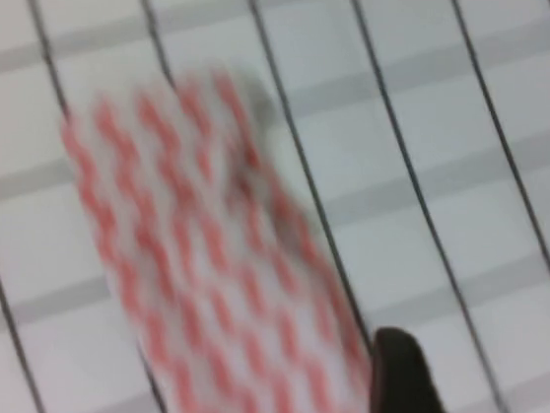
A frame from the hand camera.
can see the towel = yes
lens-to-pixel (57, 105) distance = 212 millimetres
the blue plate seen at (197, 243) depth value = not in the image
